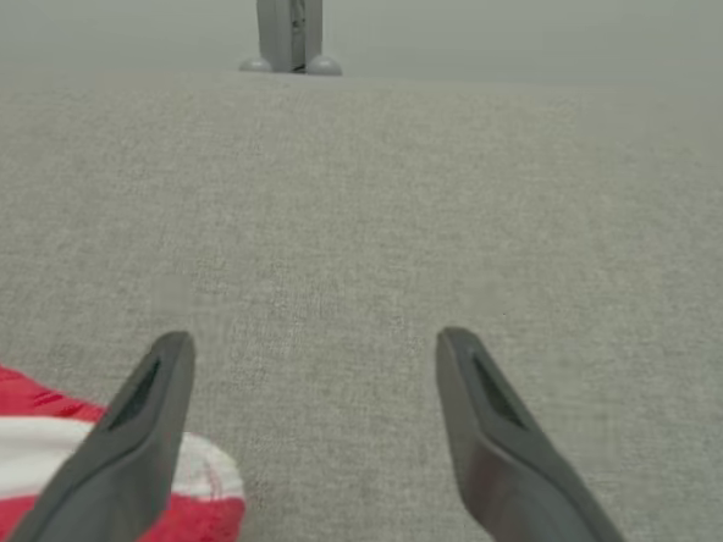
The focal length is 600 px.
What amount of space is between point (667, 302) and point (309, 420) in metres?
0.143

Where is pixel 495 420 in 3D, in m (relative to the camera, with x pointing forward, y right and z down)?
(0.086, 0.018, 0.021)

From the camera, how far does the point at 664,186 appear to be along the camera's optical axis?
0.290 m

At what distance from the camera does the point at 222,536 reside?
6.08 inches

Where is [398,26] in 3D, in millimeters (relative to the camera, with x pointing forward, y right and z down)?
(595, 37, -244)

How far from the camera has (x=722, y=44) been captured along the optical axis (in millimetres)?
595

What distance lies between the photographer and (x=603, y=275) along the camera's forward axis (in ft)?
0.793

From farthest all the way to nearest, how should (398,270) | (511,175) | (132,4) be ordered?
(132,4), (511,175), (398,270)

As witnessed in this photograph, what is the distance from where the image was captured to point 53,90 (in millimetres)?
317

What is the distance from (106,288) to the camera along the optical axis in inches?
8.35

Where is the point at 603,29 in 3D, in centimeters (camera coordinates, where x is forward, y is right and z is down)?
(59.0, 23.2, -23.3)

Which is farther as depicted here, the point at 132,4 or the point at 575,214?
the point at 132,4

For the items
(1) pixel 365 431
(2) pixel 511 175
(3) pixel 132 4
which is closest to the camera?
(1) pixel 365 431

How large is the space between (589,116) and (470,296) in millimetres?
164

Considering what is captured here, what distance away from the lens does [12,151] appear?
26.9 cm

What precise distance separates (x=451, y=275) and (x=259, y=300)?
73 millimetres

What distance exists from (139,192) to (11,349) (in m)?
0.088

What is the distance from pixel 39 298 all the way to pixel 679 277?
241 mm

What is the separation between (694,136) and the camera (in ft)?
1.083

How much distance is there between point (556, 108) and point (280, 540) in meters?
0.271

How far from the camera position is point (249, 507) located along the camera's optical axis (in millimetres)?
165

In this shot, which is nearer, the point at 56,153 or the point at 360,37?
the point at 56,153

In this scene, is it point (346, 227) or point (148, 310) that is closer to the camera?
point (148, 310)
